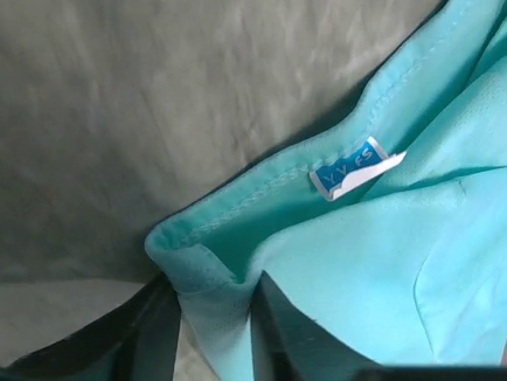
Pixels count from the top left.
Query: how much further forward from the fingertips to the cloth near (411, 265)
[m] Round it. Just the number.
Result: 0.04
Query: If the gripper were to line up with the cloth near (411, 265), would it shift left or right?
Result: right
